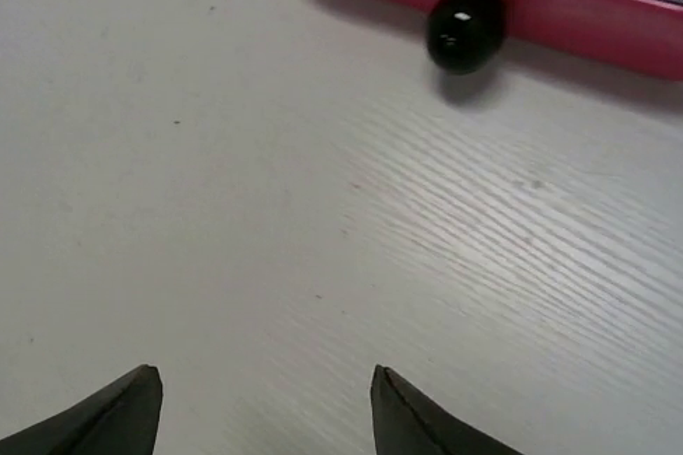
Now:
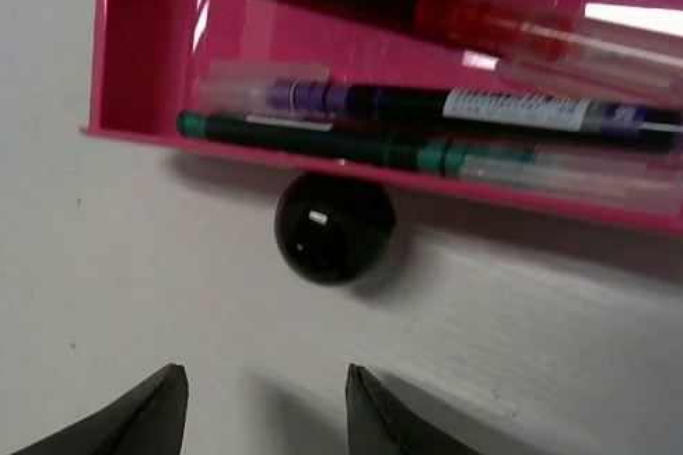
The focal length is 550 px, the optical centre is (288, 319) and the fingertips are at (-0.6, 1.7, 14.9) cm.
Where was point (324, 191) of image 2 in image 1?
[469, 0]
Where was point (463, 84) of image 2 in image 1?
out of view
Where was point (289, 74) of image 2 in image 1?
out of view
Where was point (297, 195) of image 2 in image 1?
[445, 2]
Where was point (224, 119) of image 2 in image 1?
out of view
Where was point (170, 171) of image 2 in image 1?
[308, 0]
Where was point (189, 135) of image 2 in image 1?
out of view
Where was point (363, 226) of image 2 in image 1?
[486, 30]
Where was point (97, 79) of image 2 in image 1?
out of view
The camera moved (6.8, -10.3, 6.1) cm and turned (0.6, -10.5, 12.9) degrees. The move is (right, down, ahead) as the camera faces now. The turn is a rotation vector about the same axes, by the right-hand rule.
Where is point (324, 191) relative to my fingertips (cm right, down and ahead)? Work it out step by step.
Same point in image 1: (469, 0)
Lens distortion: small
With the camera's turn undone = (469, 0) rotated by (-0.6, 10.5, -12.9) degrees = (503, -60)
Shift in y = -60 − 191 = -251 px
Pixels from centre = -60 − 319 = -379 px
Depth = (focal length × move down − pixels from centre × move ahead) / shift = (550 × (-10.3) − (-379) × 6.1) / (-251) = (-5665 − (-2311.9)) / (-251) = -3353.1 / (-251) = 13.4 cm
Right of the camera = (x − centre x) × depth / focal length = (324 − 288) × 13.4 / 550 = 0.9 cm
Down from the camera = (y − centre y) × depth / focal length = (191 − 319) × 13.4 / 550 = -3.1 cm
From the fingertips = (right, down, depth) − fingertips = (0.9, -3.1, 13.4) − (-0.6, 1.7, 14.9) = (1.5, -4.8, -1.5) cm
Between the fingers? no
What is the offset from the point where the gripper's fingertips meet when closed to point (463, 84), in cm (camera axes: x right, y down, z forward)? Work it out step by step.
Same point in image 1: out of view, so can't triangulate
Depth by eye ≈ 13.8 cm
Right of the camera = (x − centre x) × depth / focal length = (463 − 288) × 13.8 / 550 = 4.4 cm
Down from the camera = (y − centre y) × depth / focal length = (84 − 319) × 13.8 / 550 = -5.9 cm
From the fingertips = (right, down, depth) − fingertips = (4.4, -5.9, 13.8) − (-0.6, 1.7, 14.9) = (5.0, -7.6, -1.1) cm
Between the fingers? no
